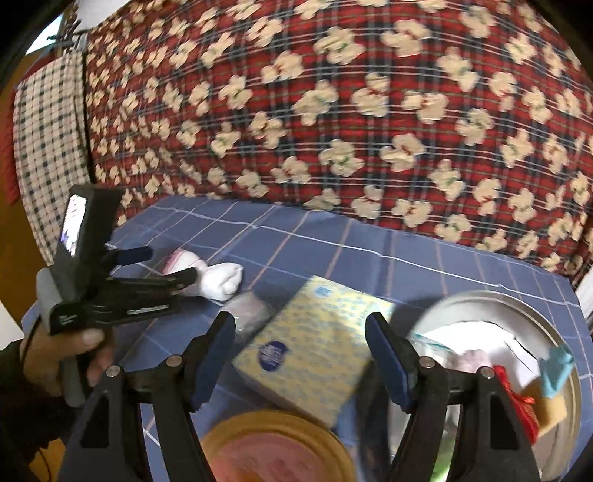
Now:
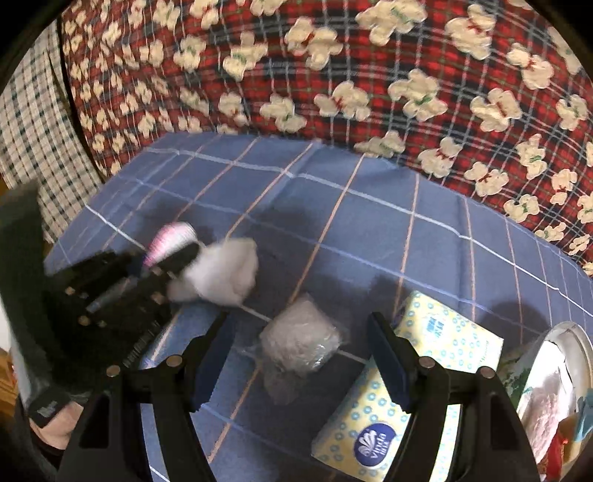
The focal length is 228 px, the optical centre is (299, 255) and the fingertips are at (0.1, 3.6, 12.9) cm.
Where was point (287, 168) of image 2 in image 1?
[253, 222]
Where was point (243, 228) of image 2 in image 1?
[218, 258]
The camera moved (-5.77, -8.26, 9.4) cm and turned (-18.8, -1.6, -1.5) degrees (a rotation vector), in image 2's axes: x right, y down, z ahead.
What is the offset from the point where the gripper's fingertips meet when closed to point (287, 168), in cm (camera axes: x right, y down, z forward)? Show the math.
In image 1: (253, 222)
Lens distortion: small
With the camera's turn undone = (253, 222) rotated by (18.8, 1.6, 1.5) degrees = (257, 138)
Parallax in x = 257 - 287 = -30 px
Pixels from centre = 257 - 299 = -42 px
Depth = (focal length · move right - pixels from centre · move ahead) / parallax = (228 · (-5.77) - (-42) · 9.4) / (-30) = (-1315.56 - (-394.8)) / (-30) = -920.76 / (-30) = 30.7 cm
Right of the camera ≈ -1.7 cm
Down from the camera ≈ -12.3 cm
Offset = (right, down, depth) - fingertips = (-1.7, -12.3, 30.7) - (0.1, 3.6, 12.9) = (-1.8, -15.9, 17.8) cm
Between the fingers? no
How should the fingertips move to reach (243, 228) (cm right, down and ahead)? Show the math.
In image 1: (218, 258)
Lens distortion: small
With the camera's turn undone = (218, 258) rotated by (18.8, 1.6, 1.5) degrees = (222, 179)
Parallax in y = 179 - 228 = -49 px
Pixels from centre = 179 - 255 = -76 px
Depth = (focal length · move down - pixels from centre · move ahead) / parallax = (228 · (-8.26) - (-76) · 9.4) / (-49) = (-1883.28 - (-714.4)) / (-49) = -1168.88 / (-49) = 23.9 cm
Right of the camera = (x - centre x) · depth / focal length = (243 - 299) · 23.9 / 228 = -5.9 cm
Down from the camera = (y - centre y) · depth / focal length = (228 - 255) · 23.9 / 228 = -2.8 cm
Offset = (right, down, depth) - fingertips = (-5.9, -2.8, 23.9) - (0.1, 3.6, 12.9) = (-6.0, -6.4, 11.0) cm
Between the fingers? no
